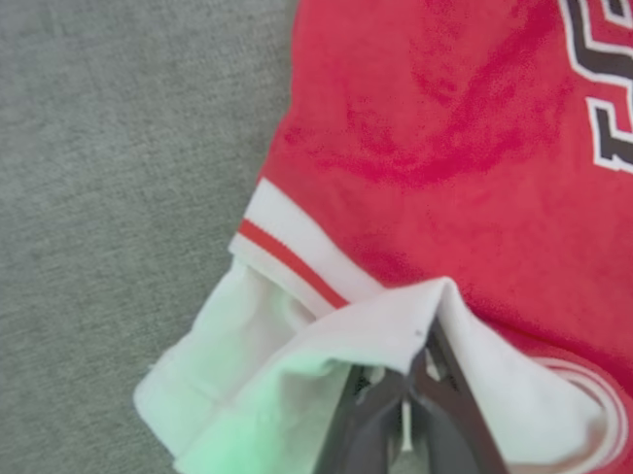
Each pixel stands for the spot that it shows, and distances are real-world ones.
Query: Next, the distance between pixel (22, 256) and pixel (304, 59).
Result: 9.1 centimeters.
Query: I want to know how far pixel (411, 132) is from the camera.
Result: 12.9 centimeters.
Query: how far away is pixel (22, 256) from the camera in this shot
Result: 14.2 centimeters.
